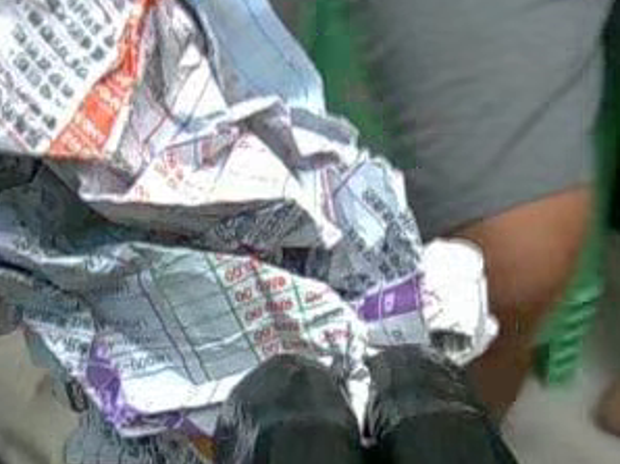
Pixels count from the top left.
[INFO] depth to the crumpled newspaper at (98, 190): 10.5 cm
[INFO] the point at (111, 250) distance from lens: 10.9 cm
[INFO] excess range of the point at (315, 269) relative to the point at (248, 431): 4.3 cm
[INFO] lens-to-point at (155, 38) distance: 11.5 cm
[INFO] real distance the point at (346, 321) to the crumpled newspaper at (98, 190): 3.5 cm
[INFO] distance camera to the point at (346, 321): 11.0 cm
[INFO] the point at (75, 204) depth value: 10.8 cm
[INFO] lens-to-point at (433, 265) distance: 12.8 cm
